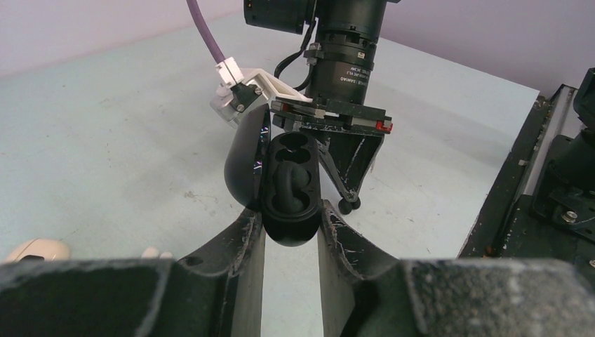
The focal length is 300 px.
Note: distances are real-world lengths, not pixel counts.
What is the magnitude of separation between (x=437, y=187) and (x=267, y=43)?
0.484 m

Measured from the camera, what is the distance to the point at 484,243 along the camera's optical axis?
33.7 cm

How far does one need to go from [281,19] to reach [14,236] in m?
0.333

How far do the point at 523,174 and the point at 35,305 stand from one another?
51.6 cm

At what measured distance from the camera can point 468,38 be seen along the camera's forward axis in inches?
25.72

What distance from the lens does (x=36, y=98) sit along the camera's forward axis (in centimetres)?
46.7

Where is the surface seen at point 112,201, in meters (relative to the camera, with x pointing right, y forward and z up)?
(-0.209, 0.334, -0.036)

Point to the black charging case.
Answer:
[289,189]

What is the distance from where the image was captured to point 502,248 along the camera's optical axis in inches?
12.47

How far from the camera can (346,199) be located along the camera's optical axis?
326 mm

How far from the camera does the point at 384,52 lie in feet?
2.187

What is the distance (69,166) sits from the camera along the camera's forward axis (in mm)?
369

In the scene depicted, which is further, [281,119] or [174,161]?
[174,161]

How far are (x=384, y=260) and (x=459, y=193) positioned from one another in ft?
1.140

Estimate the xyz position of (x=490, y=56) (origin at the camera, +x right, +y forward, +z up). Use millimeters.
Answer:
(412, 644, 243)

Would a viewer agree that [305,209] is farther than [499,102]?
No

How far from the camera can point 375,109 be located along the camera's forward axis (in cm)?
27.0

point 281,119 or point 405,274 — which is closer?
point 405,274
